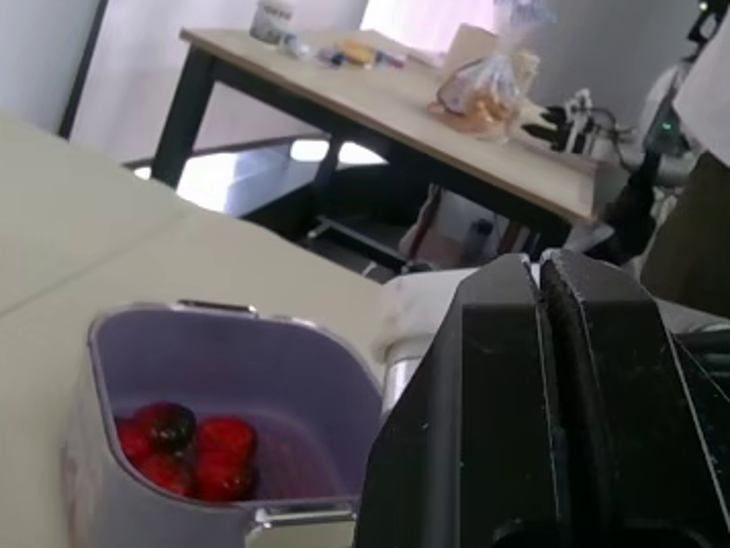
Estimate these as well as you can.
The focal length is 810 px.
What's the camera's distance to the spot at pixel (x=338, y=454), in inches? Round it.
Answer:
~17 inches
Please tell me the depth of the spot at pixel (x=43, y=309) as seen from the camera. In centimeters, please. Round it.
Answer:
~51 centimeters
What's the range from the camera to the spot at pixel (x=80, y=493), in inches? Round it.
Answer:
~14 inches
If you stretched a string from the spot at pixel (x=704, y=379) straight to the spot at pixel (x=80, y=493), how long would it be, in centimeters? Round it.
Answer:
~33 centimeters
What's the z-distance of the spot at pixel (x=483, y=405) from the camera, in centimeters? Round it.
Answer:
~6 centimeters
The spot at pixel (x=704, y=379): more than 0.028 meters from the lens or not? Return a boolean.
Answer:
True
